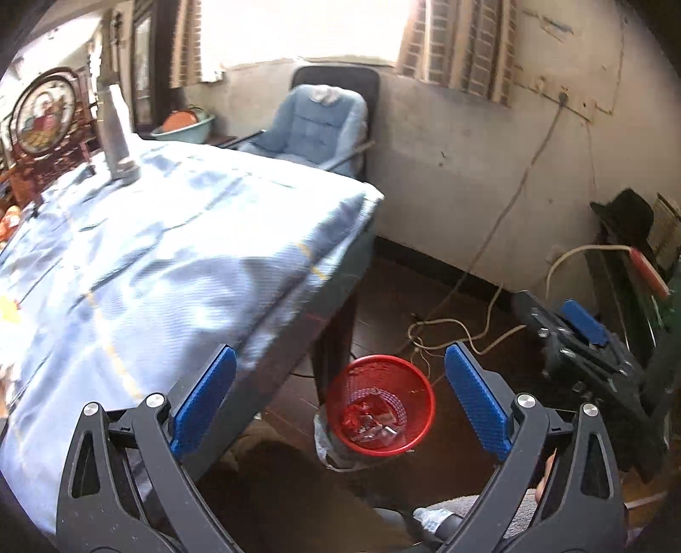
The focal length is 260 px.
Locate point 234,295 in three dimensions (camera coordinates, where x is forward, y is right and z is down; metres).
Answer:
(0.159, -0.069, 0.014)

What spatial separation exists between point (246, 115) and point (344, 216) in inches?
52.58

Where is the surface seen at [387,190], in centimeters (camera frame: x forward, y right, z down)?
(107.9, 20.0, -35.3)

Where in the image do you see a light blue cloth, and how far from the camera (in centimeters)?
(149, 264), 18.8 centimeters

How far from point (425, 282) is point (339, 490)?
3.452 feet

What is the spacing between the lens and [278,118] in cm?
93.5

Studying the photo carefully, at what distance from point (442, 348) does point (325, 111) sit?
101.6 cm

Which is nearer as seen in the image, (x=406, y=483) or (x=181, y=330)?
(x=181, y=330)

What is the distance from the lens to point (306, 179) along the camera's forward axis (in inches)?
10.87

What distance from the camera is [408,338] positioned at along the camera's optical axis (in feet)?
3.274

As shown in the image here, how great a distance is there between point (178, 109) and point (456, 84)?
5.517ft

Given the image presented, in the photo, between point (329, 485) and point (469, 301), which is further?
point (469, 301)

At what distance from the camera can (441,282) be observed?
3.965ft

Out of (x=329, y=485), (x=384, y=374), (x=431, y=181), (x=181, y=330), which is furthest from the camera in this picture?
(x=431, y=181)

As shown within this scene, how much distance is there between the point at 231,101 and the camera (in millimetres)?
1150

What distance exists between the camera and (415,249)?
1188 mm

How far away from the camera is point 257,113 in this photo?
1133mm

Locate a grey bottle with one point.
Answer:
[115,136]

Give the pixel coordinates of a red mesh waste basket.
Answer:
(380, 405)

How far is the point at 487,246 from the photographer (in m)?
0.974
